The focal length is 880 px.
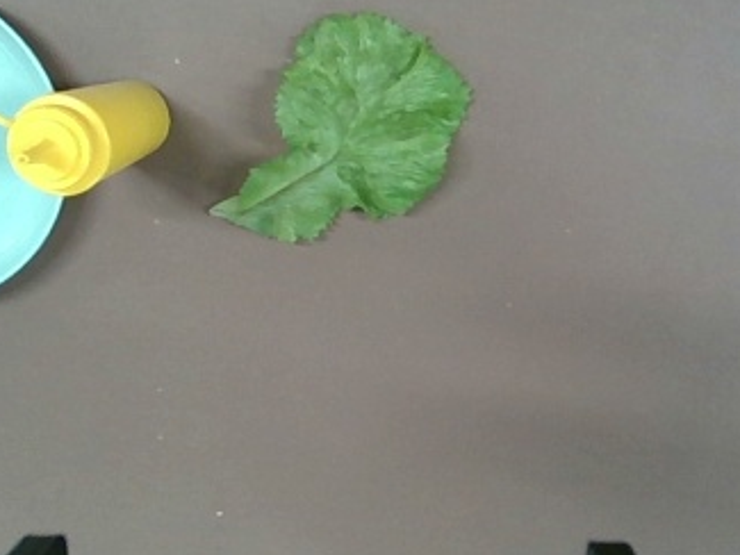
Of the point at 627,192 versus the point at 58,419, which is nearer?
the point at 627,192

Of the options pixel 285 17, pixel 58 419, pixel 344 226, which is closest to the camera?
pixel 285 17

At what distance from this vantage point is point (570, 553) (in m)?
0.618

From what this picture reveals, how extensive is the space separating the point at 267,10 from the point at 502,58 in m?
0.145

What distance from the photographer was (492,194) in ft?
1.817

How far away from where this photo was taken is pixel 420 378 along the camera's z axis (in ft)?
1.923

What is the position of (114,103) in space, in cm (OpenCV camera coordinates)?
(-12.8, -8.8, 44.3)

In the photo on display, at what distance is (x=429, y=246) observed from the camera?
0.563 meters

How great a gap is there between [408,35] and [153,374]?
0.900 feet

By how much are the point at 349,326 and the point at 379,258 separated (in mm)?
50

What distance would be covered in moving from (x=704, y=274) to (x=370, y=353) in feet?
0.734

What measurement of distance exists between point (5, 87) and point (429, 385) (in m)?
0.324

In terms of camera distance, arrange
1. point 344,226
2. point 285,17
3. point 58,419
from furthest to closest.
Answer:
point 58,419 → point 344,226 → point 285,17

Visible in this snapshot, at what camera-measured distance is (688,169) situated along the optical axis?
54.9 cm

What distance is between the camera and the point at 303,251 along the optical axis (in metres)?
0.565

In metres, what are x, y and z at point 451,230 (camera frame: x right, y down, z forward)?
(0.053, -0.030, 0.560)

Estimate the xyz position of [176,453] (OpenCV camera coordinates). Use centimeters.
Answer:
(-13.0, 11.8, 60.2)

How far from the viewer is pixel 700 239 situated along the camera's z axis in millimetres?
560

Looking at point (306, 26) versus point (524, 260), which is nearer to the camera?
point (306, 26)

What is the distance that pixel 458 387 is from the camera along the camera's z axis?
1.927 ft

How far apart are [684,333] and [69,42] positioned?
0.431 m

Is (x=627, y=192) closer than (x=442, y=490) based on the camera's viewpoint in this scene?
Yes

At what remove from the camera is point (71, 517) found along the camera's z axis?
61.5 centimetres
